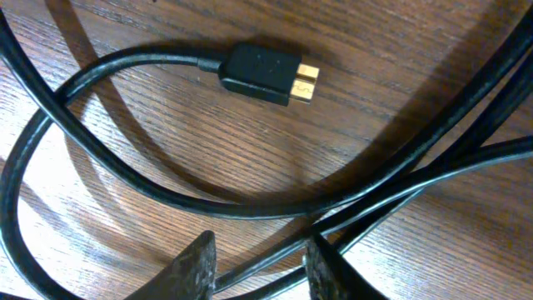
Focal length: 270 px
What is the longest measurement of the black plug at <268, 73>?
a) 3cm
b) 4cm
a
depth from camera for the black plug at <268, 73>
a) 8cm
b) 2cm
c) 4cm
a
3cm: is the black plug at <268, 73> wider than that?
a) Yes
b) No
b
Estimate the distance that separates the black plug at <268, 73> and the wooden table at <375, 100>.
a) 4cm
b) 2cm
a
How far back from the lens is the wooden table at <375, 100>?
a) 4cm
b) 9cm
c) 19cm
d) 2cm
b
